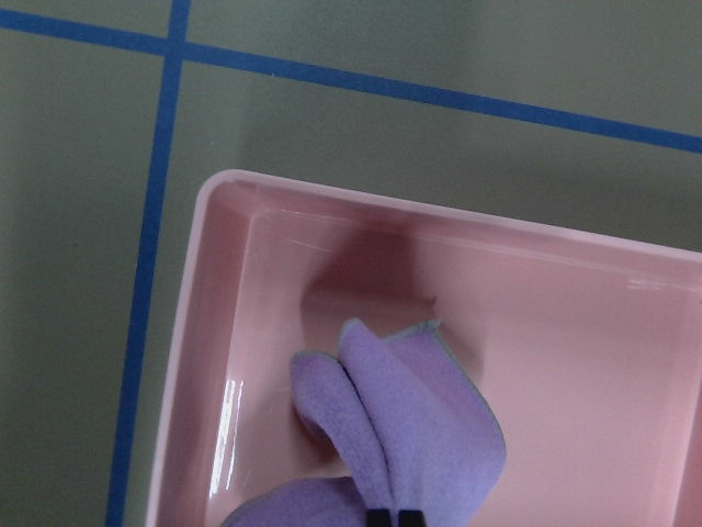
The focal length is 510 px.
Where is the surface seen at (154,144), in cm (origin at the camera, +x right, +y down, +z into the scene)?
(-11.4, -6.7, 29.1)

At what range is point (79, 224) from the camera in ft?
0.95

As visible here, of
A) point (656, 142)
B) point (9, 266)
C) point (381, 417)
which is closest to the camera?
point (381, 417)

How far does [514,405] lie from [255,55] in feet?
0.86

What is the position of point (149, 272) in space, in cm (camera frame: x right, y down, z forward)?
(-11.8, 0.6, 29.5)

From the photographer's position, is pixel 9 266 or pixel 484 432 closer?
pixel 484 432

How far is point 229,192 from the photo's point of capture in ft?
0.71

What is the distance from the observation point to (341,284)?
301mm

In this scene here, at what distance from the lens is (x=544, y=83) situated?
312 millimetres

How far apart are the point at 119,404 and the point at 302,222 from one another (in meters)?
0.15

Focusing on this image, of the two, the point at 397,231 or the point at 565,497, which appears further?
the point at 565,497

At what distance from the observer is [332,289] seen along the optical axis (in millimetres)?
300

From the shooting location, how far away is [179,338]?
19.7cm

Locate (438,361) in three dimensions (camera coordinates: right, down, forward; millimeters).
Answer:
(43, 50, 254)

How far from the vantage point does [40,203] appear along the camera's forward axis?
0.942 feet

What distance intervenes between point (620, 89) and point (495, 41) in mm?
86

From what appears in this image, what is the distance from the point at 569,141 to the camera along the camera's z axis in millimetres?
316

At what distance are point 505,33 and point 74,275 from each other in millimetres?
292

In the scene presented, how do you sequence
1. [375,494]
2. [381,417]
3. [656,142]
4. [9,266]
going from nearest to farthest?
[375,494] < [381,417] < [9,266] < [656,142]

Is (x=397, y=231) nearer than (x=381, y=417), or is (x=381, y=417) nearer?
(x=381, y=417)

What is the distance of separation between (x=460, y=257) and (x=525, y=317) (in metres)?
0.06

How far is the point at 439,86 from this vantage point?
1.002ft

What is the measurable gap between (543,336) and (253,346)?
0.18 metres
